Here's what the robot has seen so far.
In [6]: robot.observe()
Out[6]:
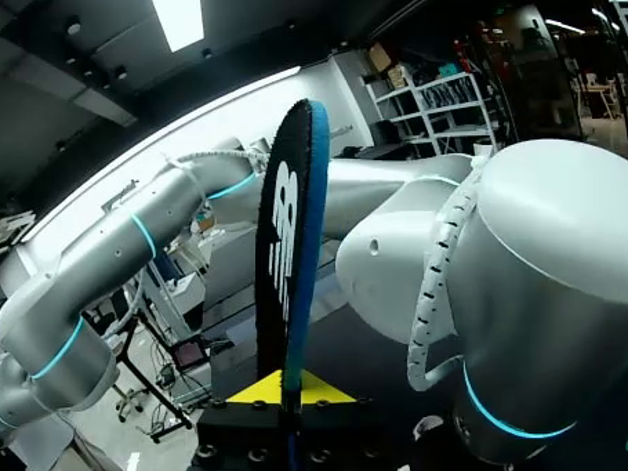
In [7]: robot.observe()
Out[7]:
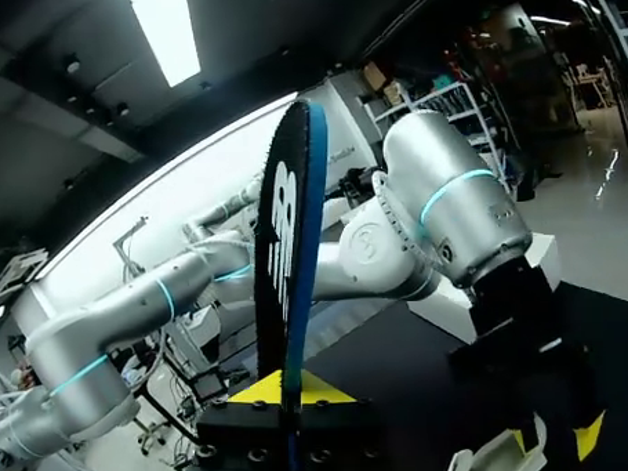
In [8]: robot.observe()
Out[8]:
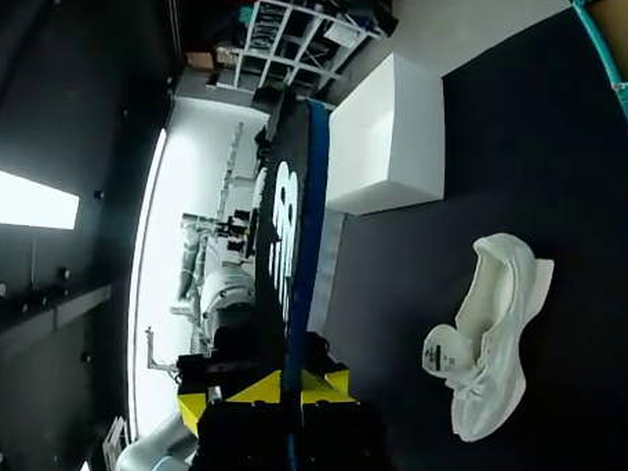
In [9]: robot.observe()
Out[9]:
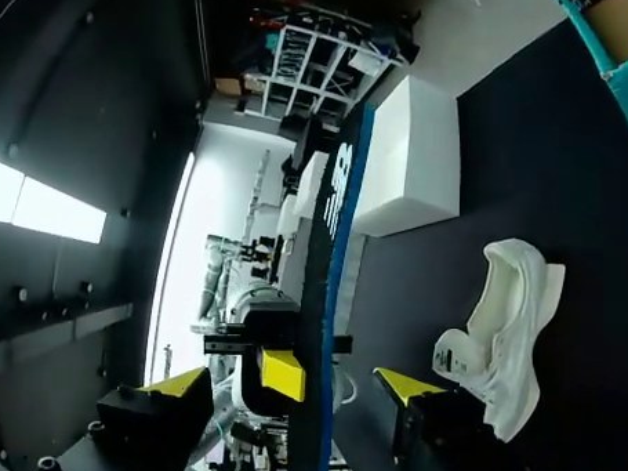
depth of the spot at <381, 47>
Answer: approx. 2.82 meters
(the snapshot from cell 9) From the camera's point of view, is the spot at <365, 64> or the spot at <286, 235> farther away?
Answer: the spot at <365, 64>
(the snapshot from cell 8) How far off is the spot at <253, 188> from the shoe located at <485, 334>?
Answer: approx. 4.27 meters
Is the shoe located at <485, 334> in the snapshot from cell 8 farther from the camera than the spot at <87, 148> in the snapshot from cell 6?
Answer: no
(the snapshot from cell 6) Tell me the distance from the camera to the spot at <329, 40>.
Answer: approx. 4.46 meters
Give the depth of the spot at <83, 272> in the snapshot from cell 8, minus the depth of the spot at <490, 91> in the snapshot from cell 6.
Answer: 1.18 meters
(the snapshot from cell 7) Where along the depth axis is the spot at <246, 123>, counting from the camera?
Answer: approx. 4.55 meters
